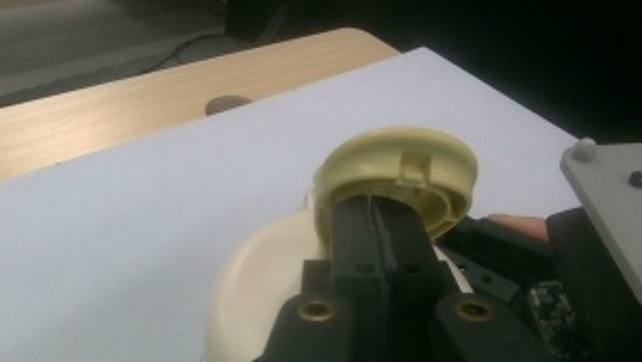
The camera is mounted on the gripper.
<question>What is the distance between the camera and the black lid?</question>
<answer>not in the image</answer>
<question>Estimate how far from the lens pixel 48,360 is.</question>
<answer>8.2 inches</answer>
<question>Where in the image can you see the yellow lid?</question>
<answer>406,163</answer>
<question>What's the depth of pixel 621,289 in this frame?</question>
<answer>4.2 inches</answer>
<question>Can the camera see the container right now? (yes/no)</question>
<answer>yes</answer>
